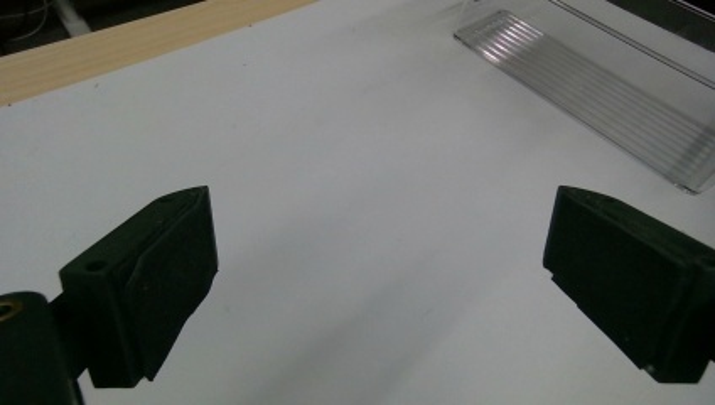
how far is it point x=361, y=201 to the tray at x=591, y=83
(A) 41.0 centimetres
(B) 17.4 centimetres
(C) 26.7 centimetres
(D) 11.3 centimetres
C
Tell me how far into the scene point x=253, y=380 sits, measured from the camera.
(A) 11.9 centimetres
(B) 18.2 centimetres
B
depth of point x=139, y=388
(A) 8.8 centimetres
(B) 17.5 centimetres
(C) 2.3 centimetres
(D) 4.5 centimetres
B
I want to know how far point x=253, y=380 is from point x=580, y=178.
(A) 120.9 centimetres
(B) 26.8 centimetres
(C) 256.9 centimetres
(D) 56.9 centimetres
B
camera to point x=334, y=100 distance pls
(A) 145.2 centimetres
(B) 30.2 centimetres
(C) 66.3 centimetres
B
How far is the tray at x=591, y=83 from me, looking through this camera?
(A) 66.6 centimetres
(B) 18.1 centimetres
(C) 127.7 centimetres
(D) 34.7 centimetres
D
